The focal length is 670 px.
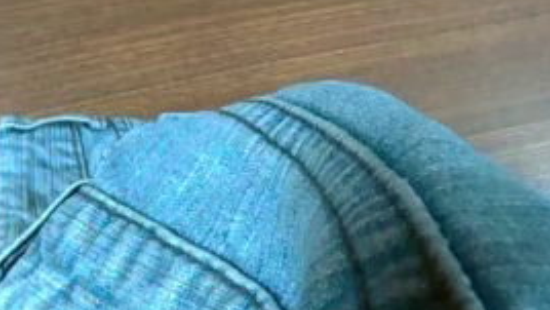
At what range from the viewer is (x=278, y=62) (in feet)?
1.26

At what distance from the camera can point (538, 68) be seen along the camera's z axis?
419 millimetres

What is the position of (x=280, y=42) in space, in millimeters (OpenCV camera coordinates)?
(3, -64, 386)

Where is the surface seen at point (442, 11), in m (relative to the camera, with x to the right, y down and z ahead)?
(0.102, -0.087, 0.413)

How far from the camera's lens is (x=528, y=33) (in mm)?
422

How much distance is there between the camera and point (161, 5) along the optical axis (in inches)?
14.81

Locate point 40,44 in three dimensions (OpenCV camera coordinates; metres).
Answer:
(-0.125, -0.058, 0.358)

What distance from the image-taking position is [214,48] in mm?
377

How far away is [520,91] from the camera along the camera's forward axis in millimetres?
412

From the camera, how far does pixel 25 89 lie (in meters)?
0.35

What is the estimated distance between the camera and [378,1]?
0.41m

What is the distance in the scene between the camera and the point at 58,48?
0.36 meters
